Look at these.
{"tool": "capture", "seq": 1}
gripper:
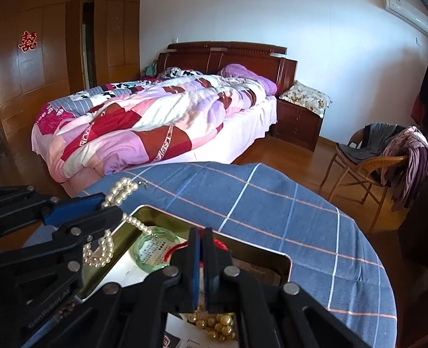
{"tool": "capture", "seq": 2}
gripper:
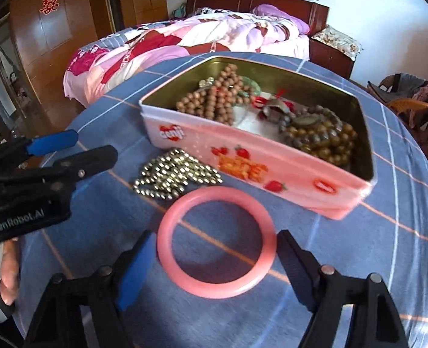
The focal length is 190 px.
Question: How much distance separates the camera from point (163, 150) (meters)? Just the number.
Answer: 0.17

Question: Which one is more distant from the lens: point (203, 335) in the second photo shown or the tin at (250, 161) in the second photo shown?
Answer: tin at (250, 161) in the second photo shown

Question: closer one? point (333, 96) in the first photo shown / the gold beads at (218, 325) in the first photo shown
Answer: gold beads at (218, 325) in the first photo shown

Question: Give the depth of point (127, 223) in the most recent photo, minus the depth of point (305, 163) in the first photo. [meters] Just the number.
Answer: -1.58

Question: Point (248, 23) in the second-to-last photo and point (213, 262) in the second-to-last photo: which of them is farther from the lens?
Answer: point (248, 23) in the second-to-last photo

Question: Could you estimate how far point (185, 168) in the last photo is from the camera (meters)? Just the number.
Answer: 0.14

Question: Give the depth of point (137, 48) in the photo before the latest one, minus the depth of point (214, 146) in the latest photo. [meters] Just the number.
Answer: 2.65

